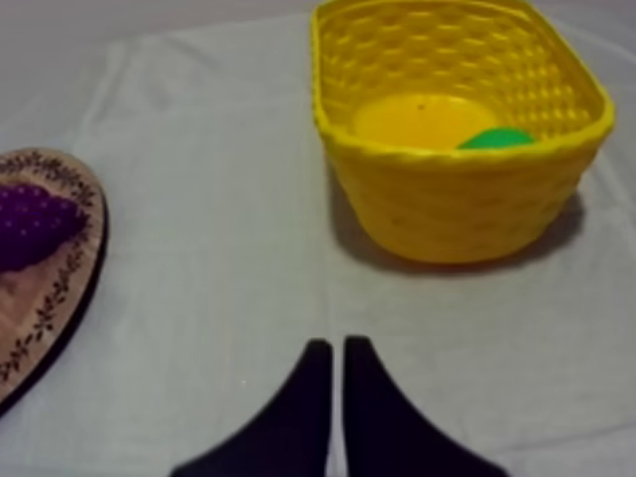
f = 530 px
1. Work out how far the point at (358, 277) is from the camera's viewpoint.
Estimated at 335 millimetres.
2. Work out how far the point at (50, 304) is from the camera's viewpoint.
Estimated at 333 millimetres.
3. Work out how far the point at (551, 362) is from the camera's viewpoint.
Estimated at 277 millimetres.
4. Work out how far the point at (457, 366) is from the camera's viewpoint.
Estimated at 284 millimetres.
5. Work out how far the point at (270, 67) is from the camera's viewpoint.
Estimated at 525 millimetres.
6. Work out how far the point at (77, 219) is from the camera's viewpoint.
Estimated at 374 millimetres.
